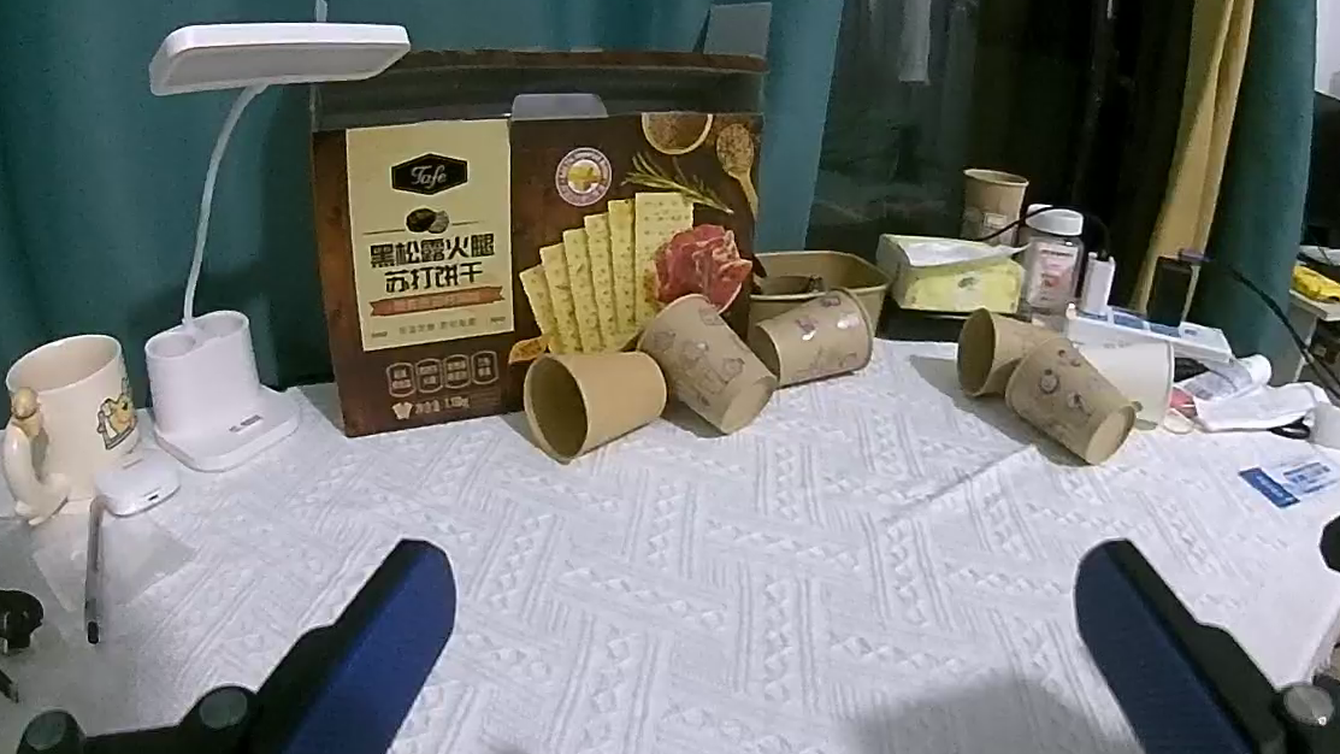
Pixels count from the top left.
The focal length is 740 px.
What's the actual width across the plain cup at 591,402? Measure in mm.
Just about 62 millimeters.

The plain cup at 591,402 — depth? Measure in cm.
Roughly 45.7 centimeters.

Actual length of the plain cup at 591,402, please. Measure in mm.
Maybe 100 millimeters.

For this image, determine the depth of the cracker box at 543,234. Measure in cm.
The cracker box at 543,234 sits about 49.4 centimeters away.

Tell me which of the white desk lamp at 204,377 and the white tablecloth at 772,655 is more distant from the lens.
The white desk lamp, it's more distant.

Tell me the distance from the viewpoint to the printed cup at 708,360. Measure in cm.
Approximately 51.2 centimeters.

